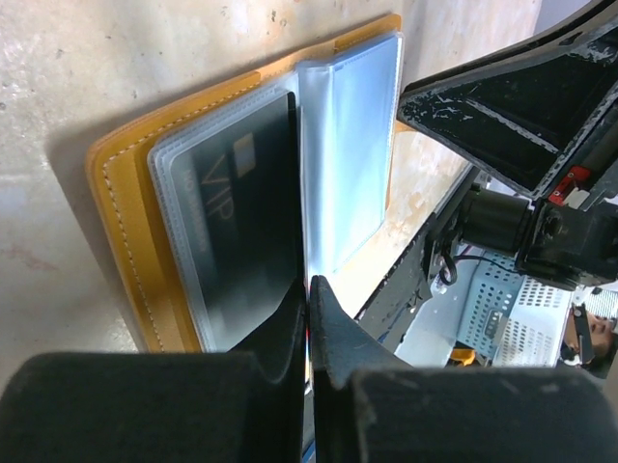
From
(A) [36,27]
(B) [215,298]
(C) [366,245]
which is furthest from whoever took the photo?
(C) [366,245]

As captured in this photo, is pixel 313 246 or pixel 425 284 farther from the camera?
pixel 425 284

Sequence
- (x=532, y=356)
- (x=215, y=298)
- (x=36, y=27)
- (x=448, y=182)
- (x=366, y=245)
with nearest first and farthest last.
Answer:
(x=36, y=27), (x=215, y=298), (x=366, y=245), (x=448, y=182), (x=532, y=356)

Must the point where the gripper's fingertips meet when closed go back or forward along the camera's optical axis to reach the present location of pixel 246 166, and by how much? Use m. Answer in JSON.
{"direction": "back", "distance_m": 0.027}

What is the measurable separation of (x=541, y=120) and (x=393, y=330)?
22.6cm

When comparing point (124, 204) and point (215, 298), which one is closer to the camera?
point (124, 204)

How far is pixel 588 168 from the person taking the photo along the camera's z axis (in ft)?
0.575

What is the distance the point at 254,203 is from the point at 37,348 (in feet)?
0.222

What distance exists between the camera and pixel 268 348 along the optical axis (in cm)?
8.3

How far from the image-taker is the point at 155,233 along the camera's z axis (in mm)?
106

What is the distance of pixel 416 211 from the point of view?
1.098 ft

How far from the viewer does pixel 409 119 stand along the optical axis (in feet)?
0.700

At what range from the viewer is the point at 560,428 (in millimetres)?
30

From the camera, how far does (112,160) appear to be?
3.53 inches

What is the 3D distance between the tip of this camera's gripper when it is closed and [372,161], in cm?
7.4

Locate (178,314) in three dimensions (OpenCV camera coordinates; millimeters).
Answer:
(-39, 25, 124)

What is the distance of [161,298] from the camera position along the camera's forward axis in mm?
116

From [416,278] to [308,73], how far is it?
11.34 inches

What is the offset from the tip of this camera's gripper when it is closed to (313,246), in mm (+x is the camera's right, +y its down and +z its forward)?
(1, -13, 32)

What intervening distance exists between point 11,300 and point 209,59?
7.3 centimetres

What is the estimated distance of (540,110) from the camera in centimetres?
18.5

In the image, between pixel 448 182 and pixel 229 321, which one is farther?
pixel 448 182

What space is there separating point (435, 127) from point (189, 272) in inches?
5.91

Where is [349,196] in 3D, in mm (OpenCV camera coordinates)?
(18, -16, 185)

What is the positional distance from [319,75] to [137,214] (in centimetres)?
7.7

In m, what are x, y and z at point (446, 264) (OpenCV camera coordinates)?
(0.146, 0.035, 0.442)

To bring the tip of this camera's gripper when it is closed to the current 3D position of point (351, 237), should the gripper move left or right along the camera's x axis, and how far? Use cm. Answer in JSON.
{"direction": "right", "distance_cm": 1.9}
